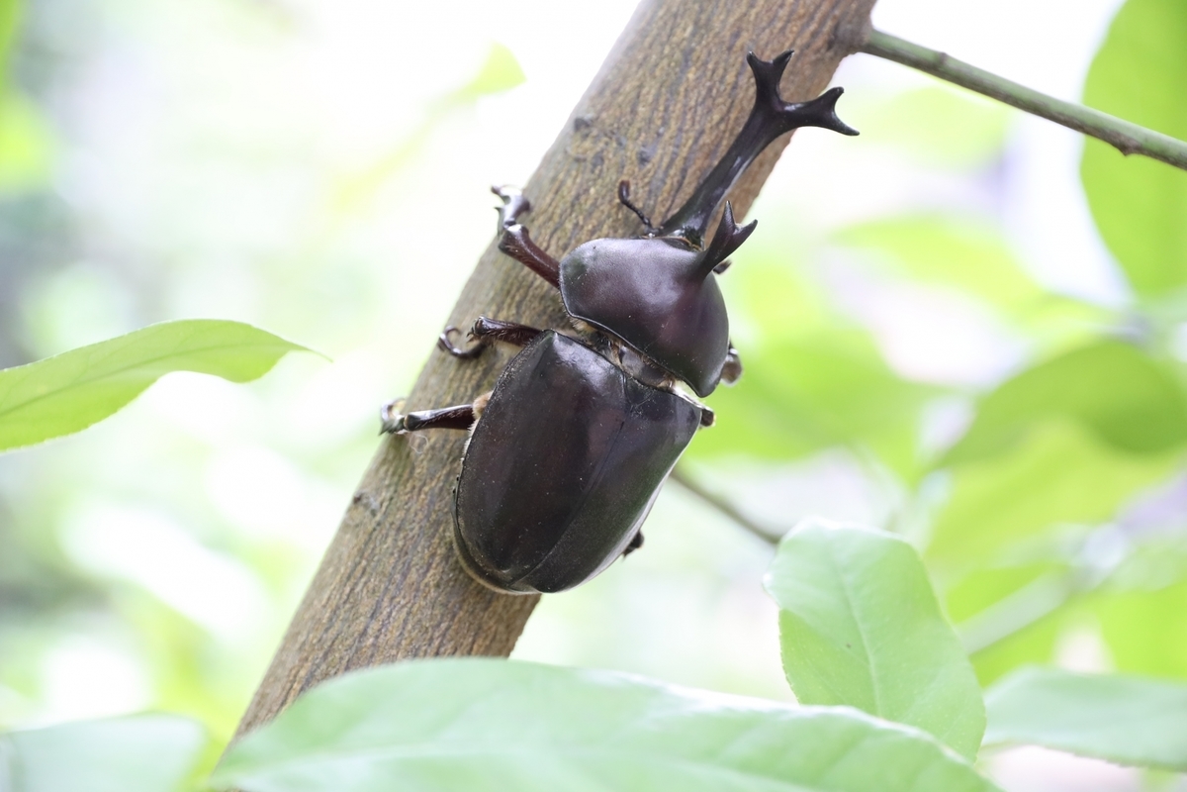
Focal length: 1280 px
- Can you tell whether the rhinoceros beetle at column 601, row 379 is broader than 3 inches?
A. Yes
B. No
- B. No
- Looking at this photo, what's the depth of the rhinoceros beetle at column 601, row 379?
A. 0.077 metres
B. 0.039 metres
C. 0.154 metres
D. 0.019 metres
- C. 0.154 metres
